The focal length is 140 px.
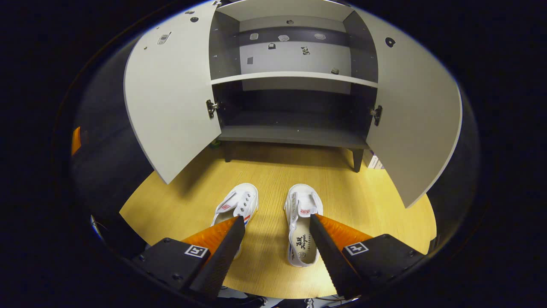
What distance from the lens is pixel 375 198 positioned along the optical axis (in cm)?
31.0

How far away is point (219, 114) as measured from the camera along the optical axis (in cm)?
39.4

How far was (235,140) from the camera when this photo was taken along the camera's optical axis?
39.0 centimetres

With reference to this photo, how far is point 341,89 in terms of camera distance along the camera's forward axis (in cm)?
48.5

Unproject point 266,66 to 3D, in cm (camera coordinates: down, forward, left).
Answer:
(-45.3, 47.3, 3.1)

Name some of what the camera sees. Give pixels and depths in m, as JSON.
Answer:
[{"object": "dark bottom shelf", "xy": [295, 134], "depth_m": 0.380}, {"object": "yellow wood-grain floor", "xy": [273, 171], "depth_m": 0.440}, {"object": "shoe cabinet", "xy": [295, 75], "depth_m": 0.259}]

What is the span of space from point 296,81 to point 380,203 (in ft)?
2.055

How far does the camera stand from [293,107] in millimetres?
586

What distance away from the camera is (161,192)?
0.355 metres

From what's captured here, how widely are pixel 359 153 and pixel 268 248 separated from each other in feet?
1.278

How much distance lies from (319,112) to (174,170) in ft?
1.973

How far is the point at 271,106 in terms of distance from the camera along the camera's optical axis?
1.976 feet

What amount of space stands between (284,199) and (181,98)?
14.94 inches

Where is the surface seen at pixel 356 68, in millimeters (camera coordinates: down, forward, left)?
(-394, 343, -322)

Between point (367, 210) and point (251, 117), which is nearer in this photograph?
point (367, 210)

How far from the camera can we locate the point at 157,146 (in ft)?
0.618

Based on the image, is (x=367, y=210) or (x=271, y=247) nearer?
(x=271, y=247)

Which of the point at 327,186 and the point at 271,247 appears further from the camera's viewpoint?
the point at 327,186
